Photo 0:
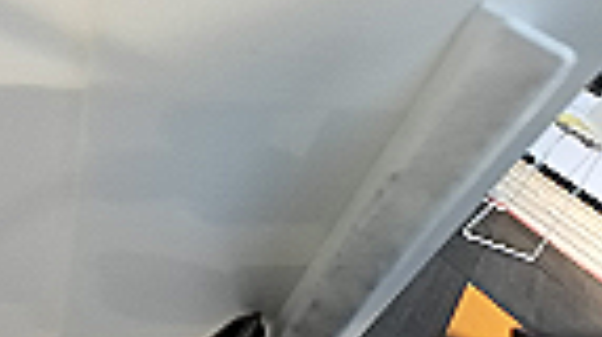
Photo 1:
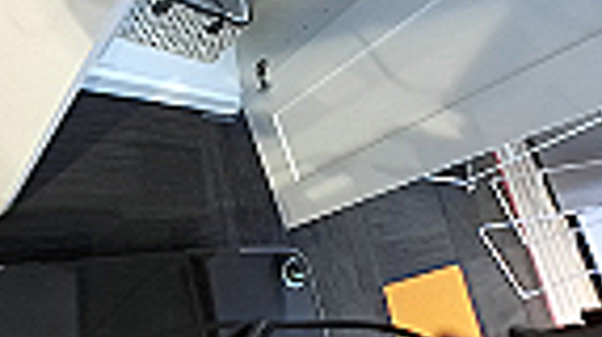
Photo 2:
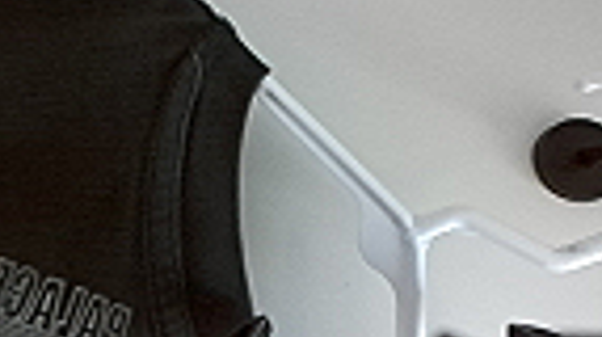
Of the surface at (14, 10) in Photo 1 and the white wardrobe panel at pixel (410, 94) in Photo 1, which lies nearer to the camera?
surface at (14, 10) in Photo 1
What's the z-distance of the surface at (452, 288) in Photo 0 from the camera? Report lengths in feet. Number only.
5.6
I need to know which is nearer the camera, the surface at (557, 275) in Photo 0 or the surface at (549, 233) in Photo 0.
surface at (557, 275) in Photo 0
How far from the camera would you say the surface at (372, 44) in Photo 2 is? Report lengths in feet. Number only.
0.7
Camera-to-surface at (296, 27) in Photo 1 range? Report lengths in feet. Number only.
3.0
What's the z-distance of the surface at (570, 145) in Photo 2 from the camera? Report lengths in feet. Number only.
0.6
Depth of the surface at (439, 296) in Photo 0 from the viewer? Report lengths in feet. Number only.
5.4
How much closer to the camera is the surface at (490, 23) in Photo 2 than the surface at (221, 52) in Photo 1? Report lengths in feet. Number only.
2.8
